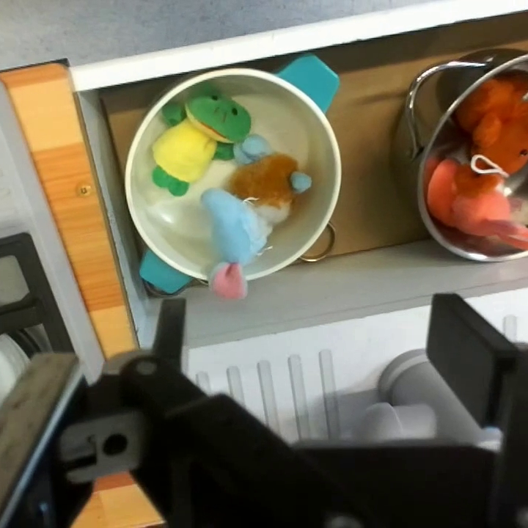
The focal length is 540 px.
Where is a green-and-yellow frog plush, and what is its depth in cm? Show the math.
Pixel: (211, 122)
Endpoints: (161, 187), (222, 95)
Span in the image = √((222 − 161)² + (187 − 95)²) = 110 px
True span ≈ 6.9 cm
Depth = focal length × true span / span in the image = 540 × 6.9 / 110 = 33.9 cm
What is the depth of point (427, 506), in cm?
7.9
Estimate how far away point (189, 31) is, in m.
0.791
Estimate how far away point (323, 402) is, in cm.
32.2
